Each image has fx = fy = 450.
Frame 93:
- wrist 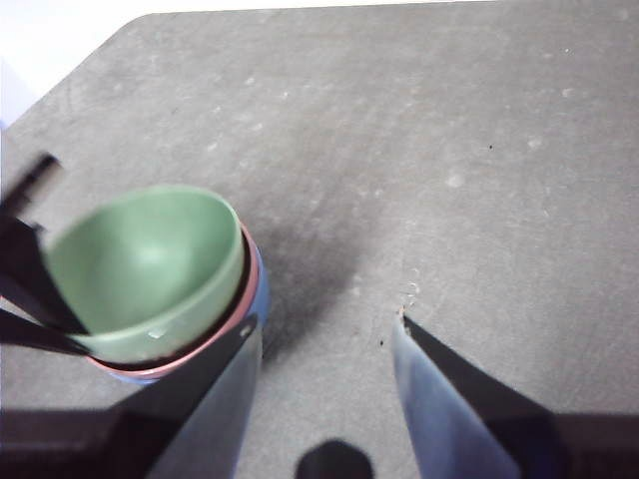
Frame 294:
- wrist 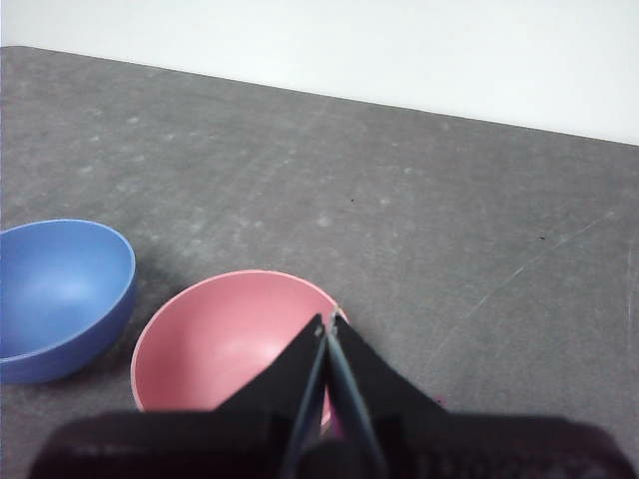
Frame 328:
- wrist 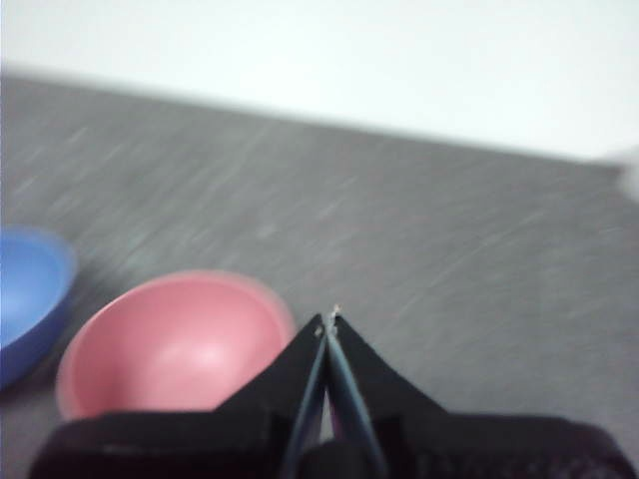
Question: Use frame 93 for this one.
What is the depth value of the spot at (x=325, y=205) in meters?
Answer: about 0.474 metres

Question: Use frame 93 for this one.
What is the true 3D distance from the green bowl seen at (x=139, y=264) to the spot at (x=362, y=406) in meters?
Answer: about 0.215 metres

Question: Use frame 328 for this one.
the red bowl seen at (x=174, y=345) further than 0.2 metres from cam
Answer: yes

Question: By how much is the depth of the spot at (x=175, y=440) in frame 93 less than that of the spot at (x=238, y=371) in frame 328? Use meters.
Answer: 0.303 metres

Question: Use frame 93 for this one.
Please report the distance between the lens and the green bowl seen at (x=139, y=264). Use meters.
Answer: about 0.379 metres

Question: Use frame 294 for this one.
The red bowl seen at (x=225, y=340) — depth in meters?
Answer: about 0.370 metres

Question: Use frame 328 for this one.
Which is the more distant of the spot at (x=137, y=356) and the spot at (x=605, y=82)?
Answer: the spot at (x=605, y=82)

